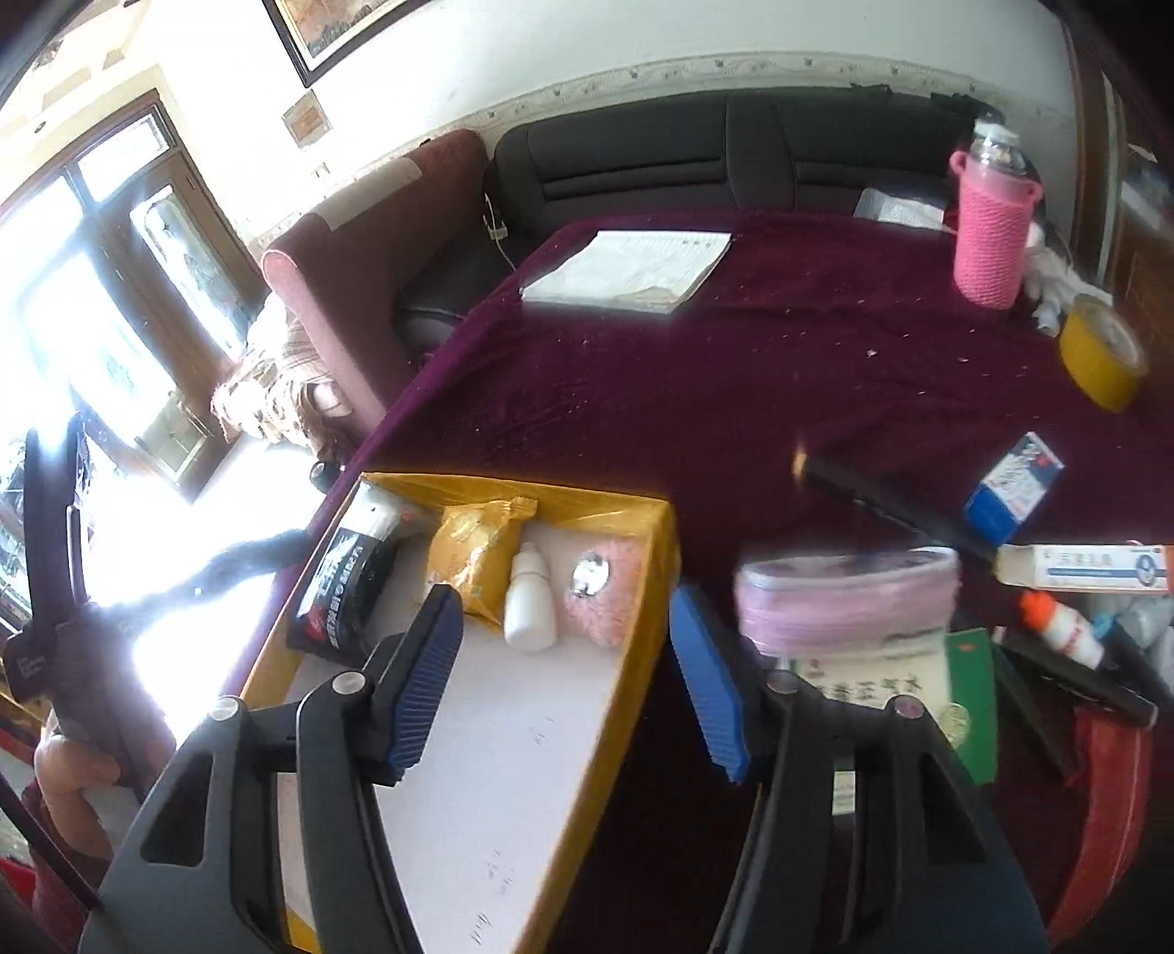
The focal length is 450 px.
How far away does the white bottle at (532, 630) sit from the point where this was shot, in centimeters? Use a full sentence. The camera is separated from the white bottle at (532, 630) by 22 cm.
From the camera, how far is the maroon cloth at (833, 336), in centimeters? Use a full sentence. The range from the camera to the maroon cloth at (833, 336) is 31 cm.
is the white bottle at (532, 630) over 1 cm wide yes
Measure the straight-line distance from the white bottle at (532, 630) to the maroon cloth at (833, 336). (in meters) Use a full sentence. The maroon cloth at (833, 336) lies at a distance from the white bottle at (532, 630) of about 0.32 m.
